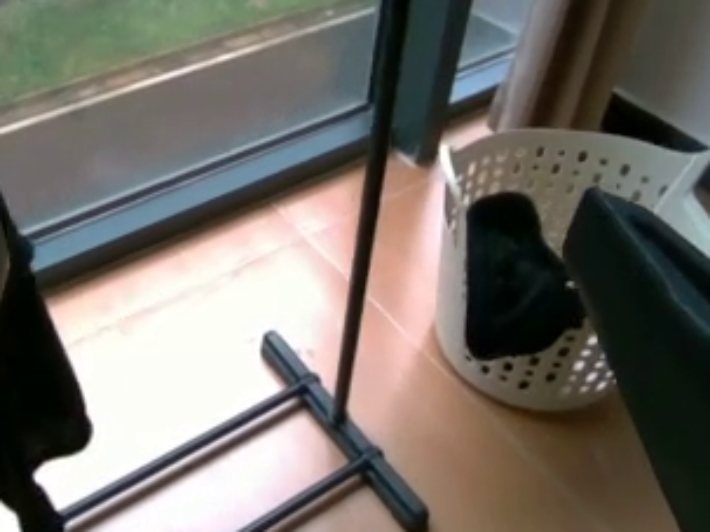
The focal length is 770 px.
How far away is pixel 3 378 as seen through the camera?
56.7 centimetres

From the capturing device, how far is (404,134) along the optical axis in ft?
5.66

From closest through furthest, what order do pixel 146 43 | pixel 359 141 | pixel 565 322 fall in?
pixel 565 322 < pixel 146 43 < pixel 359 141

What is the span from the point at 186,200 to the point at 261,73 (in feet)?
0.96

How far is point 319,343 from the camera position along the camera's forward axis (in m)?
1.32

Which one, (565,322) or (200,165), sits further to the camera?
(200,165)

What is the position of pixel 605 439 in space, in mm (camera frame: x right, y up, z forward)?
(386, -272, 1287)

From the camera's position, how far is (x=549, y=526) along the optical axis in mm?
1158

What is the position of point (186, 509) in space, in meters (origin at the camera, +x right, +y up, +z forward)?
(-0.241, -0.346, 1.072)

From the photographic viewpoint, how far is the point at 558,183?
1.39 metres

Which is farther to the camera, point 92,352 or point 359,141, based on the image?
point 359,141

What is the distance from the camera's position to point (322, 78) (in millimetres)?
1615

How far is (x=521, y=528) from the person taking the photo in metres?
1.15

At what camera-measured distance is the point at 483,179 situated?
4.431 ft

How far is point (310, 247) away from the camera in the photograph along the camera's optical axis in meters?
1.48

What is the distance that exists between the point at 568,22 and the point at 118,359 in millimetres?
1080

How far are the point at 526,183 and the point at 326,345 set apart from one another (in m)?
0.45

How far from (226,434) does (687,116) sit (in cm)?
126.7

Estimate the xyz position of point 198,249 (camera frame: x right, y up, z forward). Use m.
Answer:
(-0.300, 0.031, 1.429)

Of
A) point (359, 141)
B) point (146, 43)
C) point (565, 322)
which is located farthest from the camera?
point (359, 141)

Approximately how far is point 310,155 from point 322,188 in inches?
2.84

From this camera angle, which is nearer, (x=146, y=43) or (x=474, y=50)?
(x=146, y=43)

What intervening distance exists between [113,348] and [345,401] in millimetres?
400
